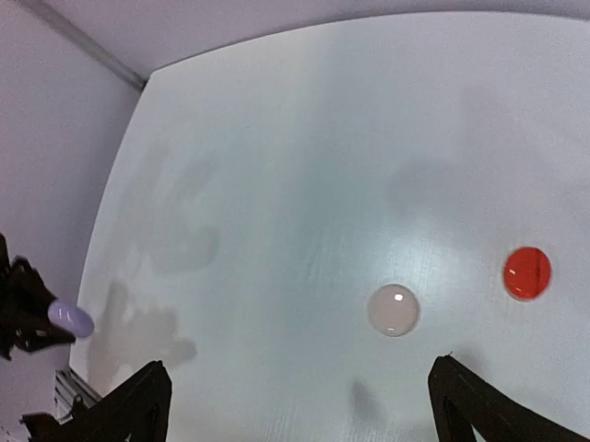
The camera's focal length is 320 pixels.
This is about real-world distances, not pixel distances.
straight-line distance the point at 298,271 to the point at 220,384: 6.9 inches.
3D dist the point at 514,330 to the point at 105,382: 24.2 inches.
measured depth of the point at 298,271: 13.8 inches.
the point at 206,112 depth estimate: 20.0 inches.
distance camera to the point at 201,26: 19.7 inches.
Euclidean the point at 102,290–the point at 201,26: 21.0 inches.
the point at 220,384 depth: 13.7 inches.
